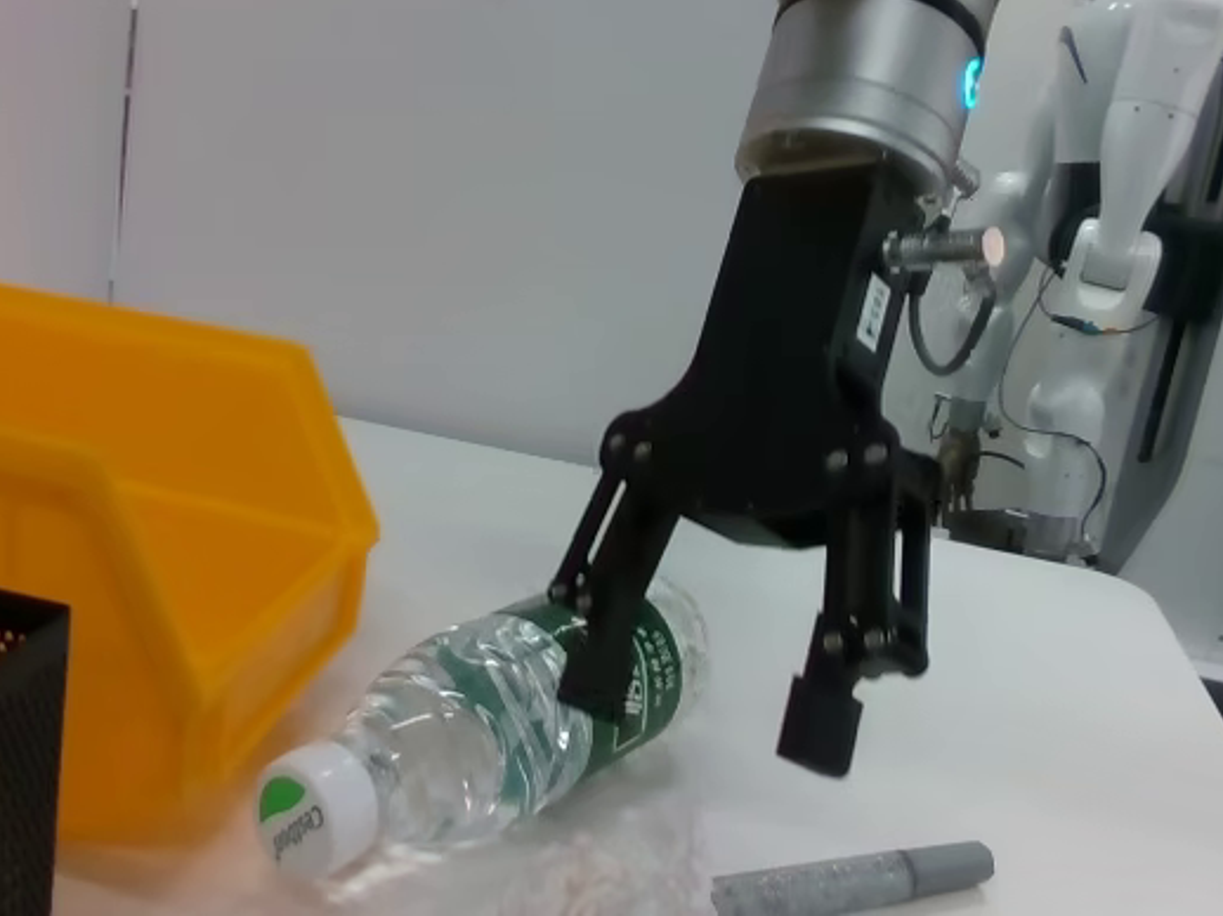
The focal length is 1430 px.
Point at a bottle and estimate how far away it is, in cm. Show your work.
Location: (456, 744)
Edges: (436, 638), (524, 815)
Size in the image = √((524 - 436)² + (815 - 638)²) = 198 px
True size ≈ 5.6 cm
Depth = focal length × true size / size in the image = 1430 × 5.6 / 198 = 40.4 cm
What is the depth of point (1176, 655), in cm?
65.2
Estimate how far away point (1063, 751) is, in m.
0.542
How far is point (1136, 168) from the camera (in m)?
1.712
